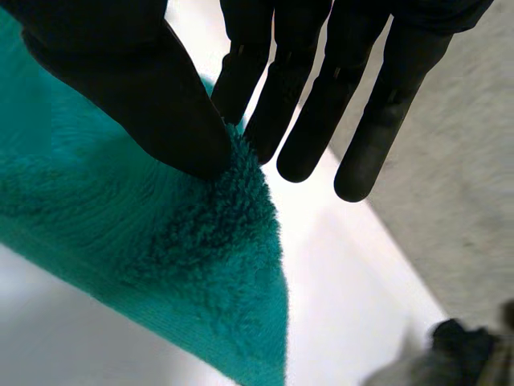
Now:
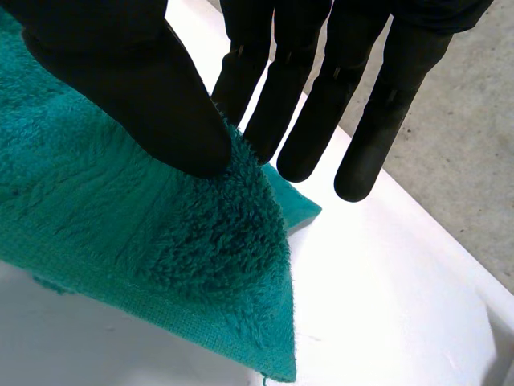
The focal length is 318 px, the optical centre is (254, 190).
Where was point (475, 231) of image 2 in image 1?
[430, 261]
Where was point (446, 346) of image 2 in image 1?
[348, 347]
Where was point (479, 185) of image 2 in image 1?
[439, 222]
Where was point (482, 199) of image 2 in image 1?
[440, 234]
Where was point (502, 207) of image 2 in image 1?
[455, 245]
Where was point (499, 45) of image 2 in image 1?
[474, 102]
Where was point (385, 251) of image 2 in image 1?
[322, 266]
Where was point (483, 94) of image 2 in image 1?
[454, 143]
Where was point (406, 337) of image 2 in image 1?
[313, 334]
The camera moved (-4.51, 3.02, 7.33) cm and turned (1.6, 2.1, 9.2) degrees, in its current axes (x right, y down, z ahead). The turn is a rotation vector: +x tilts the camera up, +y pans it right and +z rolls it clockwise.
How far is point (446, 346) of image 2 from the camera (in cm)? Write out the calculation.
Same point in image 1: (348, 347)
Lens distortion: small
Corrected for the turn = (348, 347) rotated by (-1.6, -2.1, -9.2) degrees = (361, 340)
Parallax in x = 361 − 446 = -85 px
Pixels from centre = 361 − 254 = 107 px
Depth = (focal length × move right − pixels from centre × move ahead) ÷ parallax = (318 × (-4.51) − 107 × 7.33) ÷ (-85) = (-1434.18 − 784.31) ÷ (-85) = -2218.49 ÷ (-85) = 26.1 cm
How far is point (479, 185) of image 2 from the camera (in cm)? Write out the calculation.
Same point in image 1: (439, 222)
Lens distortion: small
Corrected for the turn = (439, 222) rotated by (-1.6, -2.1, -9.2) degrees = (427, 202)
Parallax in x = 427 − 479 = -52 px
Pixels from centre = 427 − 254 = 173 px
Depth = (focal length × move right − pixels from centre × move ahead) ÷ parallax = (318 × (-4.51) − 173 × 7.33) ÷ (-52) = (-1434.18 − 1268.09) ÷ (-52) = -2702.27 ÷ (-52) = 52.0 cm
